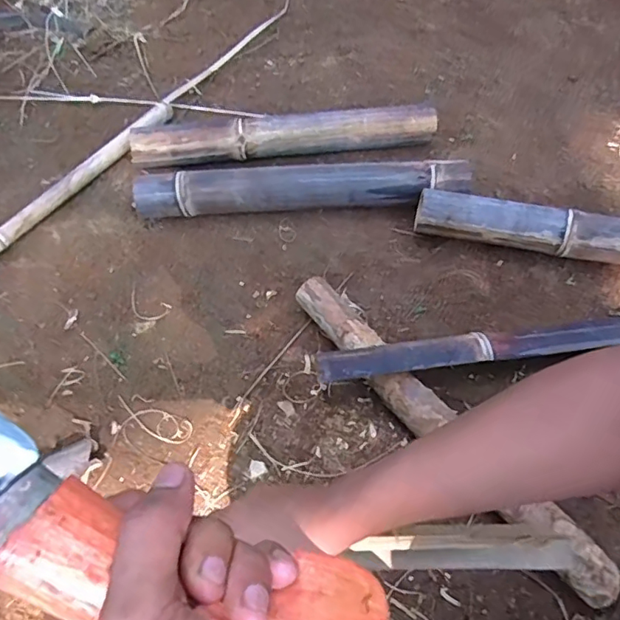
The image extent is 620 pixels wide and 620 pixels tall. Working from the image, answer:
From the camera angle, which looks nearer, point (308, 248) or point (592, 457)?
point (592, 457)

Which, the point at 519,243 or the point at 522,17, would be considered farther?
the point at 522,17

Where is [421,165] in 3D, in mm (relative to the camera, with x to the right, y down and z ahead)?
(215, -278, 1023)

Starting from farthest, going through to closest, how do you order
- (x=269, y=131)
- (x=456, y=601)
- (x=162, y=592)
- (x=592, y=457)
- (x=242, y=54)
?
1. (x=242, y=54)
2. (x=269, y=131)
3. (x=456, y=601)
4. (x=592, y=457)
5. (x=162, y=592)

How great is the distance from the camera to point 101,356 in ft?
2.911

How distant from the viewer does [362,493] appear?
362mm

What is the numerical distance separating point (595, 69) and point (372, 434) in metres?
1.156

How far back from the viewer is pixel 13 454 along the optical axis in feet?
0.642

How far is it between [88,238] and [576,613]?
0.995 m

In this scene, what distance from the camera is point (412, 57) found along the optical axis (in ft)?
4.474

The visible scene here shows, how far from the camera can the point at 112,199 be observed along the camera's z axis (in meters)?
1.092

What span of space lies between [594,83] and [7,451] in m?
1.492

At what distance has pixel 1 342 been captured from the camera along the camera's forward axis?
90.3 centimetres

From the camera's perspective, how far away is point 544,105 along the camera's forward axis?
1.256 m

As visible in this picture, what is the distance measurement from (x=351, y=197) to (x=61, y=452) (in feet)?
2.171

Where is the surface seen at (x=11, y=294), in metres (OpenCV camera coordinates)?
(-0.539, -0.027, 0.957)

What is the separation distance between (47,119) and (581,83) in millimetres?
1268

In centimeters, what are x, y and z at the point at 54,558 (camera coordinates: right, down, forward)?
(-8.5, 8.3, 17.4)

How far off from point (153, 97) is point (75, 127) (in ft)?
0.649

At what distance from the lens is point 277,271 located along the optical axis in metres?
0.993

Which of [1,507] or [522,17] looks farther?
[522,17]

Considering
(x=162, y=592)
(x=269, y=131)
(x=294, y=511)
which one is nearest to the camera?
(x=162, y=592)

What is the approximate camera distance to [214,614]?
18.5cm
